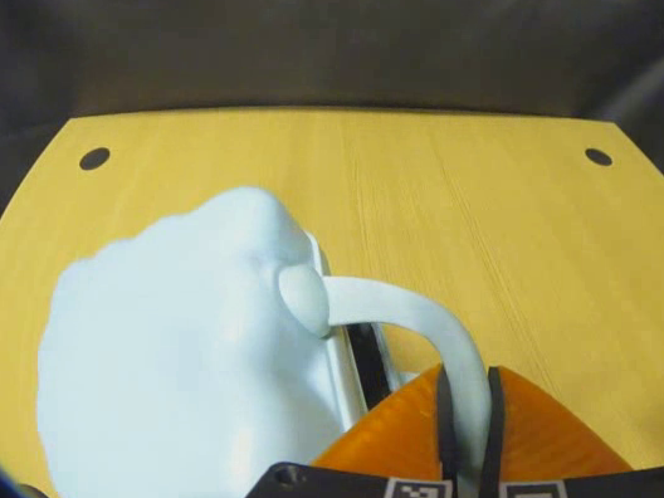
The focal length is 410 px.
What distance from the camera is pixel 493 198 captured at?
50.3 centimetres

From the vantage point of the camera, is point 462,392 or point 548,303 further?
point 548,303

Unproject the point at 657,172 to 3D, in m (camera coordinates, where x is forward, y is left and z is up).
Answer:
(0.558, -0.598, 0.156)

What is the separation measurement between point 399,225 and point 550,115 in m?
0.47

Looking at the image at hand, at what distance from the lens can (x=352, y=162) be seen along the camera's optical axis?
55.0 centimetres

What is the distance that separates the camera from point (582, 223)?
46.8 cm

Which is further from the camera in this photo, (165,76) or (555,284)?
(165,76)

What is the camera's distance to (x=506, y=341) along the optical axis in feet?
1.19

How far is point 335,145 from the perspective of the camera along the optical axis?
0.58 metres

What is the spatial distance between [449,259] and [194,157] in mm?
387

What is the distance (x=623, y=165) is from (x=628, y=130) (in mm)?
167

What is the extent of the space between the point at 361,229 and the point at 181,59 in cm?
40.5

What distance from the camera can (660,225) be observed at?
461mm

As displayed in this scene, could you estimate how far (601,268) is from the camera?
0.42 metres

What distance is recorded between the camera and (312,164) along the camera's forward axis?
21.51 inches

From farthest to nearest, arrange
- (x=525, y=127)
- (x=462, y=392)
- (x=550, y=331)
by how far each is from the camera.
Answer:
(x=525, y=127)
(x=550, y=331)
(x=462, y=392)

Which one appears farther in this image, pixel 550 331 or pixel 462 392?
pixel 550 331

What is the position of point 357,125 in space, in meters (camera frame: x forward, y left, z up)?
(0.612, -0.033, 0.220)

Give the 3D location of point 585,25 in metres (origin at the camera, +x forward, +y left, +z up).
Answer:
(0.481, -0.398, 0.437)

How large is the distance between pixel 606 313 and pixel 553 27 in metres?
0.53

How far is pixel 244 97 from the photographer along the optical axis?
60.1 cm

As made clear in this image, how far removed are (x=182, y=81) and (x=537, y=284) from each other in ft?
1.98

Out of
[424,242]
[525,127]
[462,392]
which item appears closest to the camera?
[462,392]
